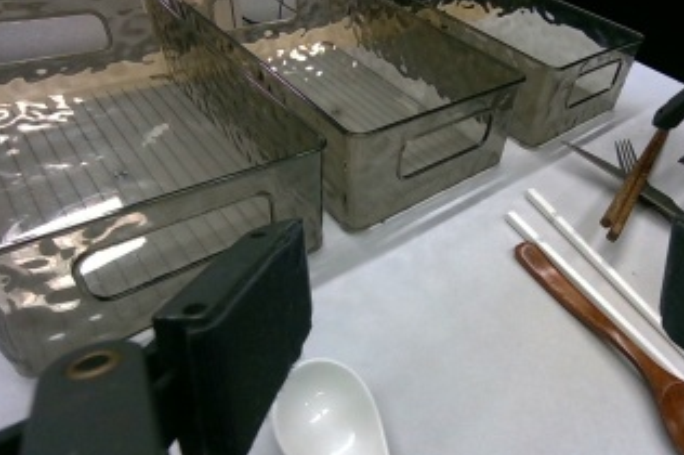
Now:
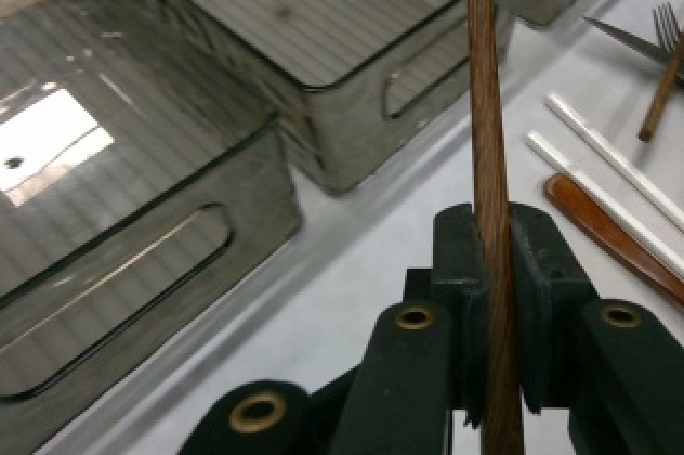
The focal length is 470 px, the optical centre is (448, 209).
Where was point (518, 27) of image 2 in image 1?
[511, 143]
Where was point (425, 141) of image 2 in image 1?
[426, 208]
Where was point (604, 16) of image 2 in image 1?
[582, 146]
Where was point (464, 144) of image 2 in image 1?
[456, 214]
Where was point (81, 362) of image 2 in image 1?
[143, 290]
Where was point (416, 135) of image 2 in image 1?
[420, 202]
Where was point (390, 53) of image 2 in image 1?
[408, 124]
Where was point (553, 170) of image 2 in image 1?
[524, 240]
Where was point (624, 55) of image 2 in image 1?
[595, 174]
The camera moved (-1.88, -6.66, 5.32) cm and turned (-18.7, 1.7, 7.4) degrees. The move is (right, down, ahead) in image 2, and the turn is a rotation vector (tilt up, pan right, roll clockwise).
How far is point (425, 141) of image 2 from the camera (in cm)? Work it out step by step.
In image 1: (426, 208)
Lens distortion: small
With the camera's turn undone = (426, 208) rotated by (18.7, -1.7, -7.4) degrees = (400, 53)
Disparity in y = 53 - 141 = -88 px
Pixels from centre = 53 - 209 = -156 px
Depth = (focal length · move down - pixels from centre · move ahead) / disparity = (470 · (-6.66) - (-156) · 5.32) / (-88) = (-3130.2 - (-829.92)) / (-88) = -2300.28 / (-88) = 26.1 cm
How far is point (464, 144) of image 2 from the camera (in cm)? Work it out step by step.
In image 1: (456, 214)
Lens distortion: small
With the camera's turn undone = (456, 214) rotated by (18.7, -1.7, -7.4) degrees = (432, 56)
Disparity in y = 56 - 144 = -88 px
Pixels from centre = 56 - 209 = -153 px
Depth = (focal length · move down - pixels from centre · move ahead) / disparity = (470 · (-6.66) - (-153) · 5.32) / (-88) = (-3130.2 - (-813.96)) / (-88) = -2316.24 / (-88) = 26.3 cm
